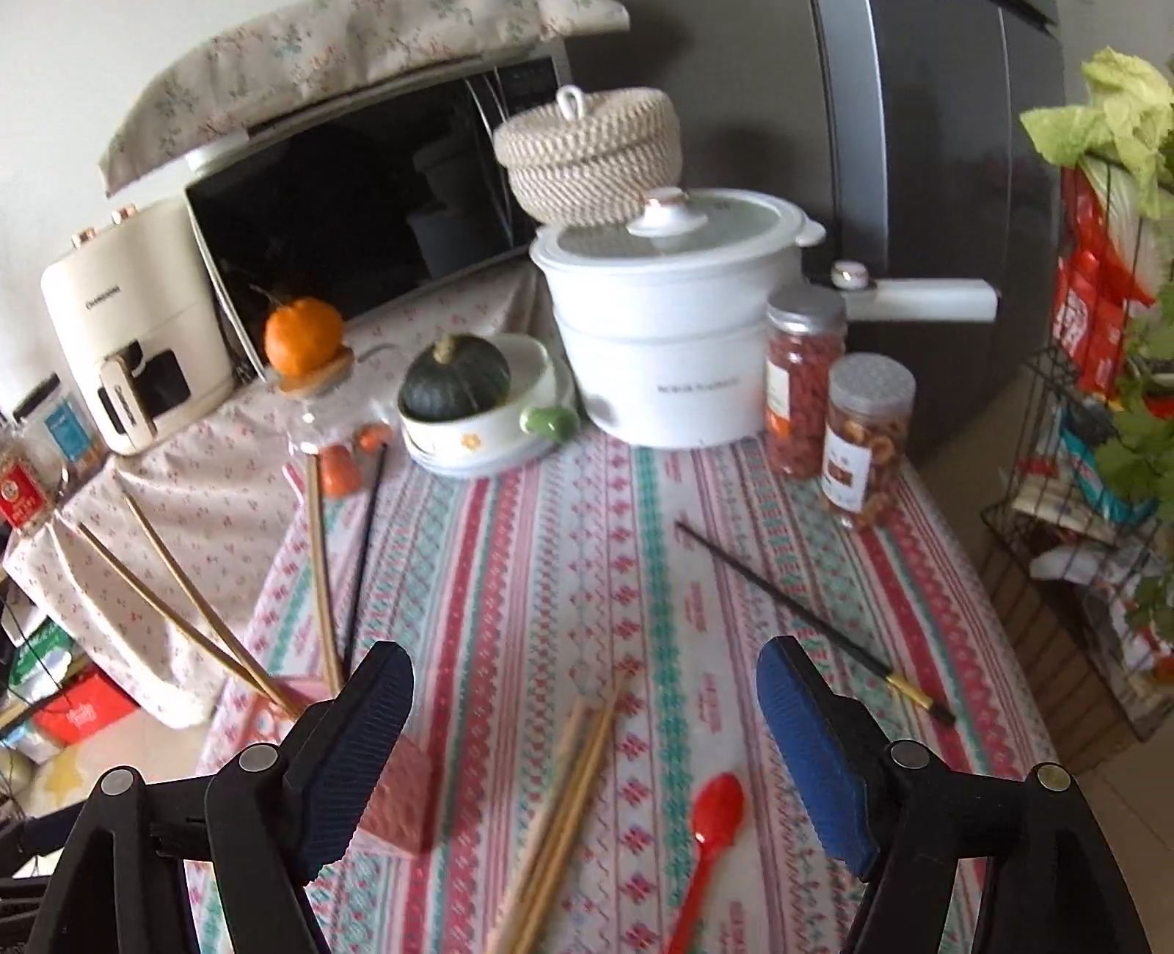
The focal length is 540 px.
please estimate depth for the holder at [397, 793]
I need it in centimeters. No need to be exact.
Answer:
From the lens, the holder at [397, 793] is about 25 cm away.
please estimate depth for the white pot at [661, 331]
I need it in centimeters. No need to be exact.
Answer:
From the lens, the white pot at [661, 331] is about 38 cm away.
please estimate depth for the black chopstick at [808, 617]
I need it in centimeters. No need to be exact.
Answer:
From the lens, the black chopstick at [808, 617] is about 32 cm away.
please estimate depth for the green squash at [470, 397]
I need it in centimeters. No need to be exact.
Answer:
From the lens, the green squash at [470, 397] is about 46 cm away.
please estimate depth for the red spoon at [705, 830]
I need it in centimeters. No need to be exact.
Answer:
From the lens, the red spoon at [705, 830] is about 24 cm away.
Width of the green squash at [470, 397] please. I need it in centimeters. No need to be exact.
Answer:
From the image, the width of the green squash at [470, 397] is estimated at 11 cm.
